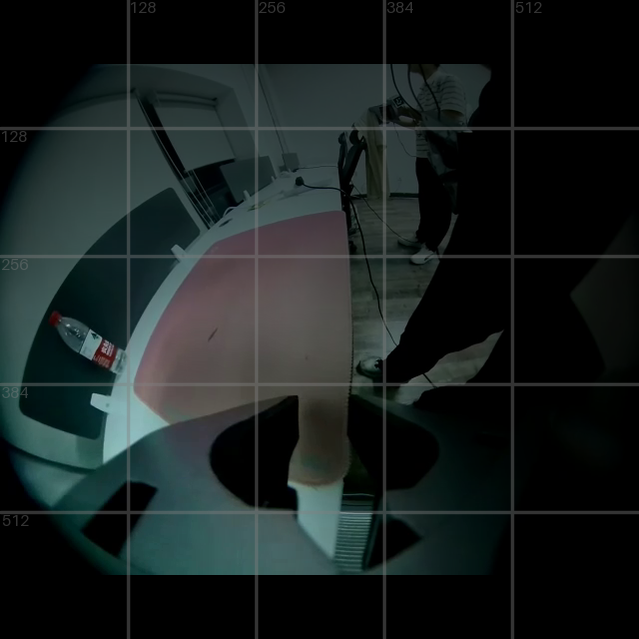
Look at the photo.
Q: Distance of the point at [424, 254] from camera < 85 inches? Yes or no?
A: yes
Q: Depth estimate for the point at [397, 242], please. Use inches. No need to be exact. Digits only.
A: 57
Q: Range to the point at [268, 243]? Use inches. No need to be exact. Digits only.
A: 11
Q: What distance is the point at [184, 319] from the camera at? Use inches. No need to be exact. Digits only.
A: 9
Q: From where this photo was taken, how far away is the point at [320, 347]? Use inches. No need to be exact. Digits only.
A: 6
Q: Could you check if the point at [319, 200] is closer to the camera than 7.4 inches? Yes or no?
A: no
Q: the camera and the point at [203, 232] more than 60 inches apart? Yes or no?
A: no
